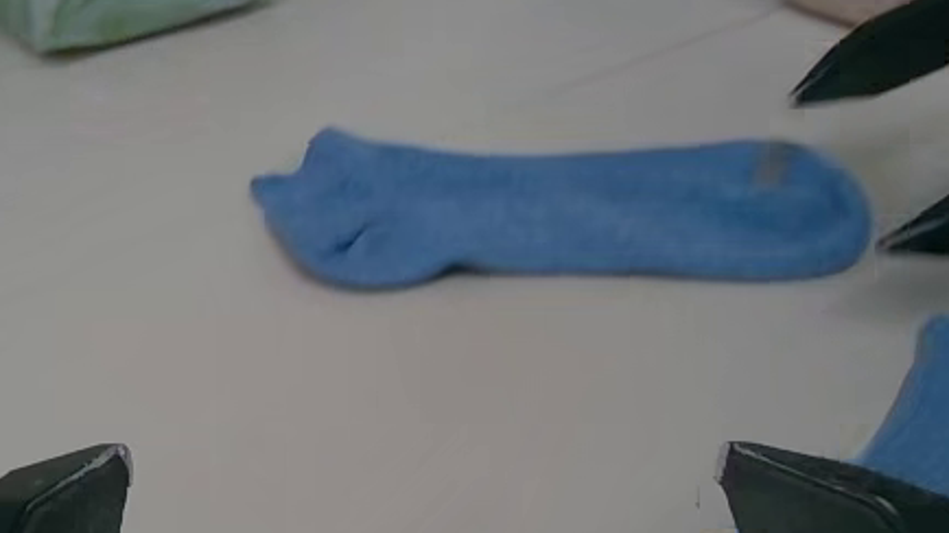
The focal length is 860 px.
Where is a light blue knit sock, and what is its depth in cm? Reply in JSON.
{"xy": [372, 215], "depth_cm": 30.7}
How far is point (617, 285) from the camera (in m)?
0.286
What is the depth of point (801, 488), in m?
0.084
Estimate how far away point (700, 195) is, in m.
0.308
